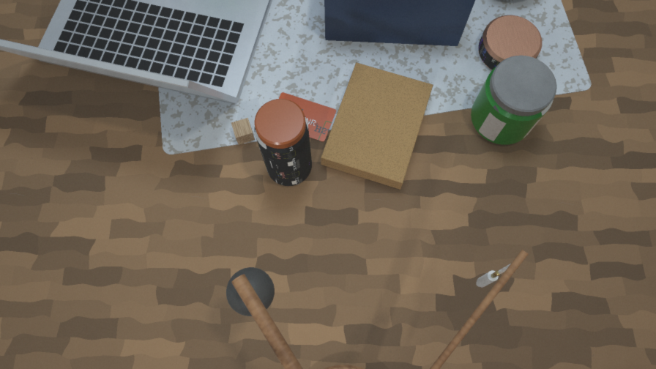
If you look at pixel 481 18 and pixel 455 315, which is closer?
pixel 455 315

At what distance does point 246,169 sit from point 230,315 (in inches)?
7.87

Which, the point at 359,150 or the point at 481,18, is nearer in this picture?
the point at 359,150

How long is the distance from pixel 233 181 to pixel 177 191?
3.05 inches

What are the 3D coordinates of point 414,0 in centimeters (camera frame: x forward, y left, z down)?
(71.3, -11.5, -24.5)

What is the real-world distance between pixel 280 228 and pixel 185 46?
1.025 ft

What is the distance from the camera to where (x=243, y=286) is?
0.43m

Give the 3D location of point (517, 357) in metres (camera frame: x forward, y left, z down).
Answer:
(0.665, -0.236, 0.215)

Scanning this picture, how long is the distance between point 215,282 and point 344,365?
0.20 metres

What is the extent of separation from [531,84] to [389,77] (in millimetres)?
193

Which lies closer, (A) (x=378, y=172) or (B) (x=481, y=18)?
(A) (x=378, y=172)

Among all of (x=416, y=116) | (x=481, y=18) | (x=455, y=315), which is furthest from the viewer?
(x=481, y=18)

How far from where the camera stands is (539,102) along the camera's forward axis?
662mm

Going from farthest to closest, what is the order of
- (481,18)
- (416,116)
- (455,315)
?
(481,18)
(416,116)
(455,315)

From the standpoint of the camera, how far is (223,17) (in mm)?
814

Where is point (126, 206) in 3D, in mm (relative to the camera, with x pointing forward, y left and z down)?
(732, 276, 31)

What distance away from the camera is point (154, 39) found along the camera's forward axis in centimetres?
80.1

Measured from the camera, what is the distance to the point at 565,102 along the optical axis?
77.7 cm

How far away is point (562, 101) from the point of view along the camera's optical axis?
77.8cm

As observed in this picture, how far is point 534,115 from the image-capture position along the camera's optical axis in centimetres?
67.5

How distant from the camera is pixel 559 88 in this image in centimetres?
78.3

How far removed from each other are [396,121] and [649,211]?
1.190 ft

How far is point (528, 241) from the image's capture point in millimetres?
712
